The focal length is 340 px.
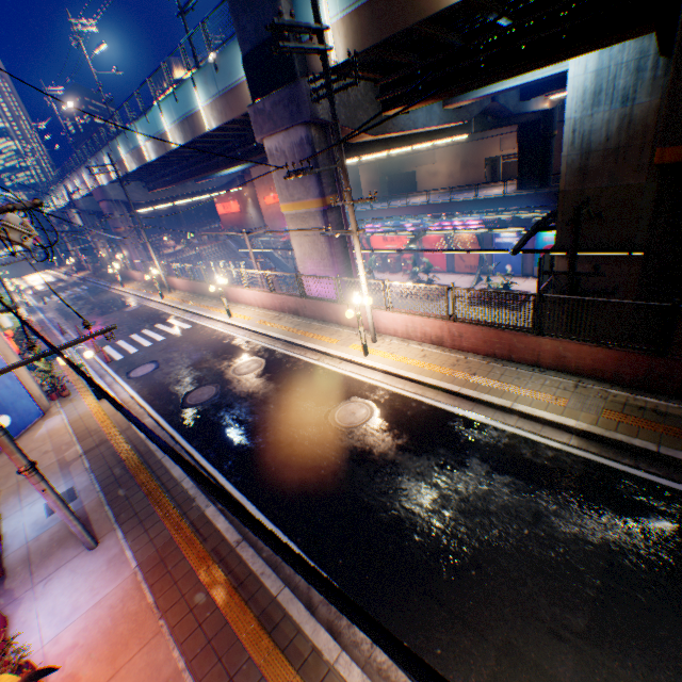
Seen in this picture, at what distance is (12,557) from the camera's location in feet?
24.6

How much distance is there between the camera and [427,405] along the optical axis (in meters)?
9.55

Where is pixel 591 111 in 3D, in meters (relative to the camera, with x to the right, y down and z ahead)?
(10.78, -9.86, 14.65)

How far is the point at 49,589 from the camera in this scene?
6660mm

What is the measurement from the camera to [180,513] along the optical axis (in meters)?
7.68

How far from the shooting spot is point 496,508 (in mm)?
6531

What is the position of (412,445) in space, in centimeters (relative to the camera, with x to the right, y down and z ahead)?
(176, 257, 834)

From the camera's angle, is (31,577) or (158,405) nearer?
(31,577)

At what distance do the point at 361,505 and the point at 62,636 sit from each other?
18.4 ft

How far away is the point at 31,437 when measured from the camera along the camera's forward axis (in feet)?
39.0

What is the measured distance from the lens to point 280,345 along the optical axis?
14.9 m

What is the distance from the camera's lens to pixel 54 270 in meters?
64.3

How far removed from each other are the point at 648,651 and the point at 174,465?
382 inches

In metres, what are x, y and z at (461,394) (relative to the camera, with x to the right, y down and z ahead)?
(3.35, 1.49, 9.45)

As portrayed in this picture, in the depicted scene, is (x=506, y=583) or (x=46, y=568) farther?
(x=46, y=568)

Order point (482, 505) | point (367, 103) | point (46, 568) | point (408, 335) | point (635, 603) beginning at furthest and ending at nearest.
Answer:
point (367, 103), point (408, 335), point (46, 568), point (482, 505), point (635, 603)

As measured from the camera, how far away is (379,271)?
41344 mm

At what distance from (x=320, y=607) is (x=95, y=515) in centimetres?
606

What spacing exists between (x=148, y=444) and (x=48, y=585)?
151 inches

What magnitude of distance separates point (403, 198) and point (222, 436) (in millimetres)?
53655

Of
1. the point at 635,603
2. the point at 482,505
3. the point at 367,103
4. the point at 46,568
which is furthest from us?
the point at 367,103

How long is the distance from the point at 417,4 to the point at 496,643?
578 inches

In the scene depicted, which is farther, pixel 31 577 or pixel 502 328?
pixel 502 328
